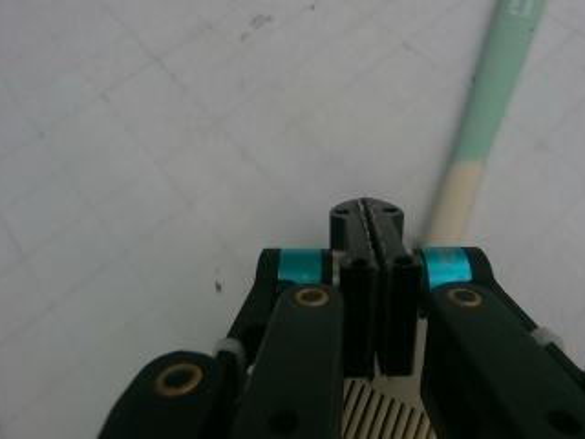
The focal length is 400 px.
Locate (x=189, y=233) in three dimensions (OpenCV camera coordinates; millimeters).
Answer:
(-30, 4, 120)

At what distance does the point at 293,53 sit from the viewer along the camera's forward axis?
5.69 inches

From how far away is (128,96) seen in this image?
0.14 metres

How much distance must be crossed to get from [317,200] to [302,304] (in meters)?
0.06

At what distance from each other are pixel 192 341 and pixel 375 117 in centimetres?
8.8

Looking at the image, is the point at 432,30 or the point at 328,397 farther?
the point at 432,30

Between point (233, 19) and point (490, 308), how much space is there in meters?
0.14

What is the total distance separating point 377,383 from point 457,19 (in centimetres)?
13.2

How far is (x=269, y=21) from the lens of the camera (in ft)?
0.50

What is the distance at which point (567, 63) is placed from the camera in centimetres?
13.0

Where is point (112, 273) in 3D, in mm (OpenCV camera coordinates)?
(-52, 16, 118)

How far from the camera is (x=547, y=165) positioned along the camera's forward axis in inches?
4.54

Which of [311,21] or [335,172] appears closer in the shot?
[335,172]

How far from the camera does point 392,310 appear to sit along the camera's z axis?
0.07m

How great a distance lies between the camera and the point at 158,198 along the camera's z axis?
0.13 meters

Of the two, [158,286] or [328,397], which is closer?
[328,397]

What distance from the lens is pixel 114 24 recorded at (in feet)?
0.53

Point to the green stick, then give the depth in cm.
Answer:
(490, 94), 12.8 cm
